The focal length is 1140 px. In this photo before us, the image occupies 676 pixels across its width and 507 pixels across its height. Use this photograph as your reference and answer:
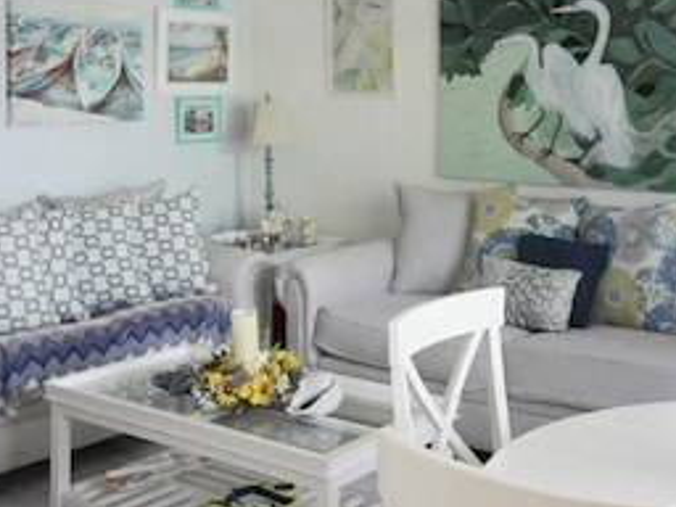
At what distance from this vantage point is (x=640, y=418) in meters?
2.21

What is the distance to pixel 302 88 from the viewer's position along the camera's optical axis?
565 cm

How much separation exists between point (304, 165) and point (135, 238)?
50.4 inches

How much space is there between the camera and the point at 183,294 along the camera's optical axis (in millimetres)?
4747

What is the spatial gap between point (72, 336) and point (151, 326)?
1.08 feet

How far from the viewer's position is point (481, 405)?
13.1 ft

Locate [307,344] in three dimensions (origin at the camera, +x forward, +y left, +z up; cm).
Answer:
(461, 12, -36)

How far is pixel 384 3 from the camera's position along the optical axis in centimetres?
524

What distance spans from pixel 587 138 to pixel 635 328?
899 mm

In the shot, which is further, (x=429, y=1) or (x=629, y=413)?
(x=429, y=1)

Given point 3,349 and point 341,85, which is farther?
point 341,85

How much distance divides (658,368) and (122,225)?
87.2 inches

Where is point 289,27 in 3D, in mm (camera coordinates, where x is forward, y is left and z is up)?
(5669, 236, 1117)

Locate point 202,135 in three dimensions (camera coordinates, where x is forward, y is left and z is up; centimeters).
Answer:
(568, 66, 58)

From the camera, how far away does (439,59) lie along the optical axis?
16.6ft

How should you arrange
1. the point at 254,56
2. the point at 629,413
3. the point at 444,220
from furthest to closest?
1. the point at 254,56
2. the point at 444,220
3. the point at 629,413

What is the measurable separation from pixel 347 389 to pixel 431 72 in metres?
1.99

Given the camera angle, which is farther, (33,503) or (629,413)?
(33,503)

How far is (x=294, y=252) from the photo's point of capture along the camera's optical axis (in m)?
5.04

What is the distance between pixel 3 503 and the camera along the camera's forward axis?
3.97 meters

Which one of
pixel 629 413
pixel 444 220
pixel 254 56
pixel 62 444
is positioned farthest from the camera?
pixel 254 56

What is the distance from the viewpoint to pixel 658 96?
436 centimetres

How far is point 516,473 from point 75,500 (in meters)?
2.09
